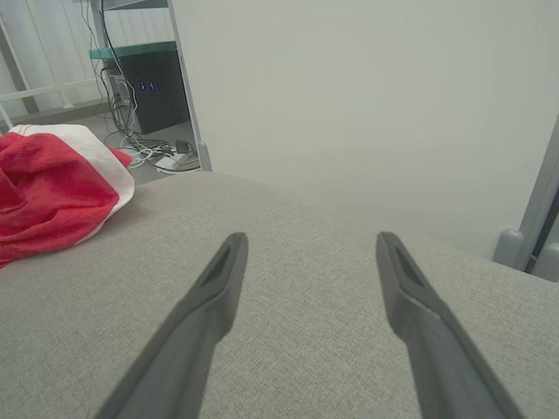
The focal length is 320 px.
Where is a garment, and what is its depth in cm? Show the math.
Position in the image: (44, 193)
Edge pixels: (17, 125), (57, 250)
Apparent size = sqrt((57 - 17)^2 + (250 - 125)^2) = 131 px
Real size ≈ 14.9 cm
Depth = focal length * real size / apparent size = 320 * 14.9 / 131 = 36.4 cm
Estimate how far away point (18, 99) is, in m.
2.31
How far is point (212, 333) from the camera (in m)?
0.08
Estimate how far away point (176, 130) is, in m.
2.02
